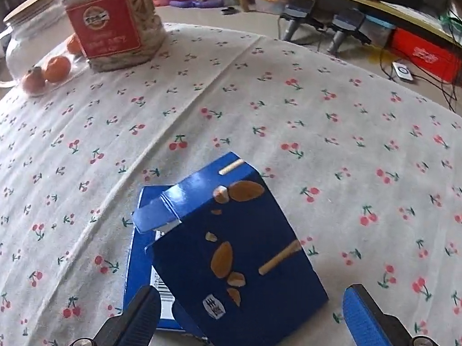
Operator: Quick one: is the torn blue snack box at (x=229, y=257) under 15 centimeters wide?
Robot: yes
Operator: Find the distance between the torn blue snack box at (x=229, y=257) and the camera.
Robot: Seen from the camera, the torn blue snack box at (x=229, y=257) lies at a depth of 13.8 centimeters.
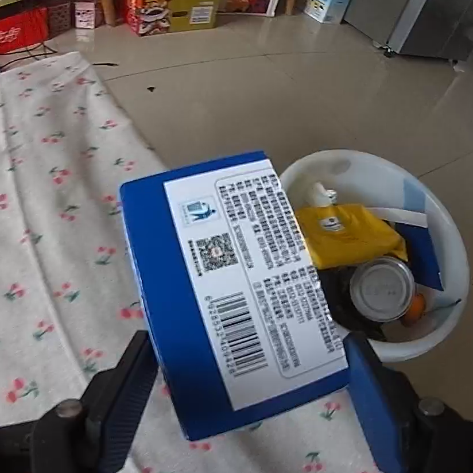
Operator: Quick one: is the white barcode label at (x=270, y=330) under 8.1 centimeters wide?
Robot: yes
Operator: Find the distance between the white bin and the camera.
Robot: Seen from the camera, the white bin lies at a depth of 32.6 centimeters.
